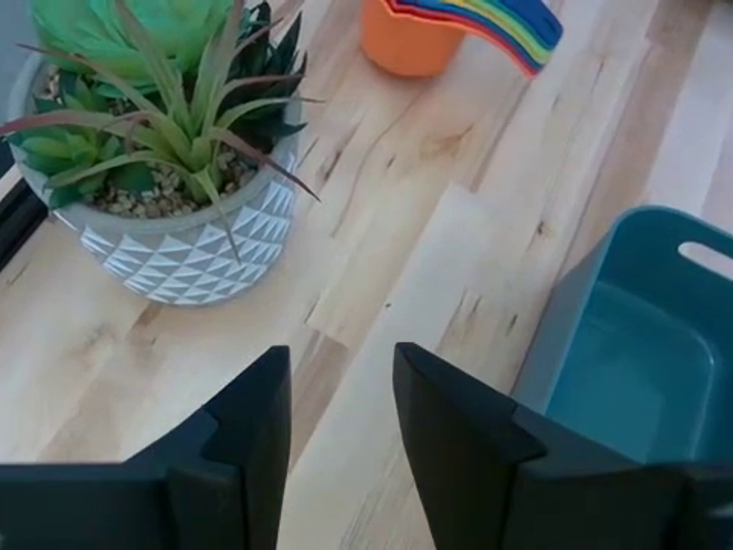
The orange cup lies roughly 34.2 centimetres from the fingertips.
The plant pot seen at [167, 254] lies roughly 14.1 centimetres from the fingertips.
